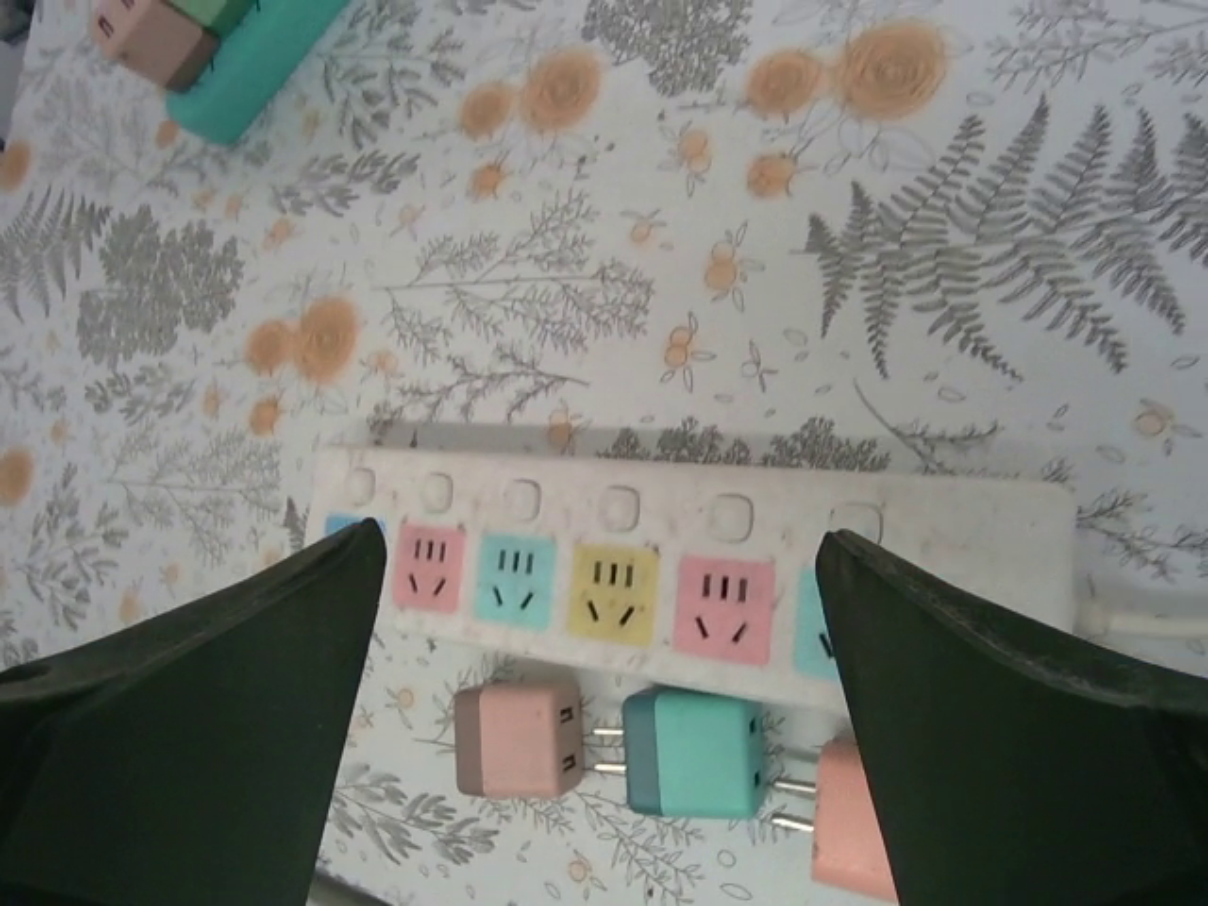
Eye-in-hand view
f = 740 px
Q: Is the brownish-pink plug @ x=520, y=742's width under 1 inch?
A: No.
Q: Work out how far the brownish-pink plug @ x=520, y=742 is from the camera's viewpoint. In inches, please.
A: 11.1
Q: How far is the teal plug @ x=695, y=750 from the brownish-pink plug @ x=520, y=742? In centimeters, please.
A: 7.0
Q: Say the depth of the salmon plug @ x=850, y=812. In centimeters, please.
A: 23.0
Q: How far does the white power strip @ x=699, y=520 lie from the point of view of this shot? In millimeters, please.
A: 260
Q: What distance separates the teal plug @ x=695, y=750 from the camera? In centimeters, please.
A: 25.4
